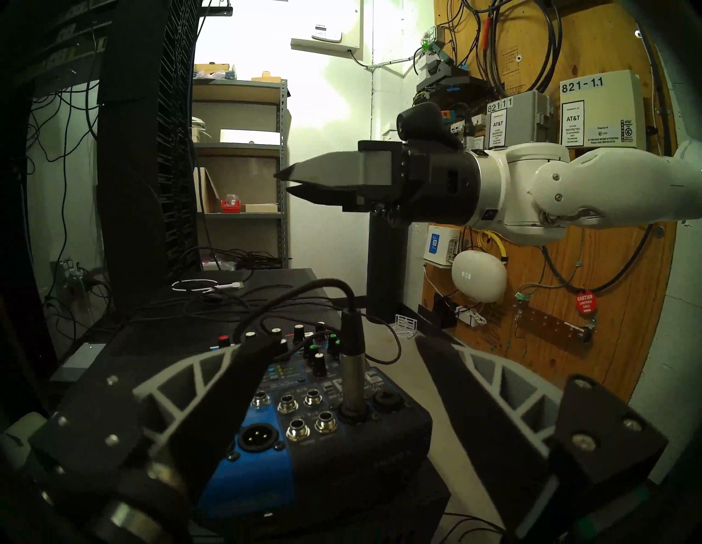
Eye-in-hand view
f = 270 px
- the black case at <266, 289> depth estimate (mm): 555
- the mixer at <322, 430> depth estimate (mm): 147
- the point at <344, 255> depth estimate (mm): 2043
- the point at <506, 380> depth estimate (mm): 77
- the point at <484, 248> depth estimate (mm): 1190
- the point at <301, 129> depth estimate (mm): 1730
